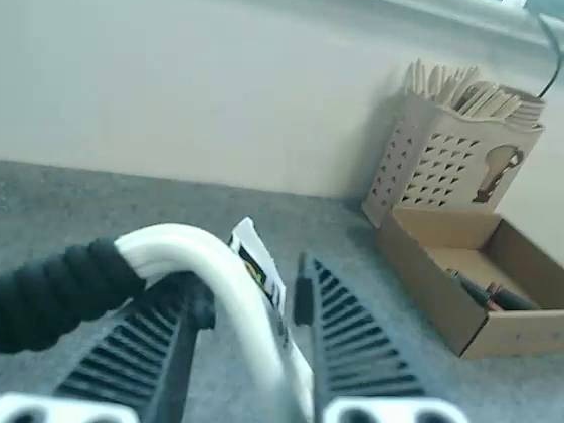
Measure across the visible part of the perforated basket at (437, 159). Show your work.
True size ≈ 15.4 cm
Edge pixels: (383, 156), (507, 188)
Size in pixels = sqrt((507 - 383)^2 + (188 - 156)^2) = 128 px
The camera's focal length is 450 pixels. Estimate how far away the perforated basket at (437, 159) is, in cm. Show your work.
Distance = focal length * true size / size in pixels = 450 * 15.4 / 128 = 54.1 cm
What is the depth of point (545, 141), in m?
0.613
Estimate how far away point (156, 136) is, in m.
0.509
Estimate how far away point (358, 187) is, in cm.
61.3
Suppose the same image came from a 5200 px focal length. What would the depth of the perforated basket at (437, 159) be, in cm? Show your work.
Distance = focal length * true size / size in pixels = 5200 * 15.4 / 128 = 625.6 cm
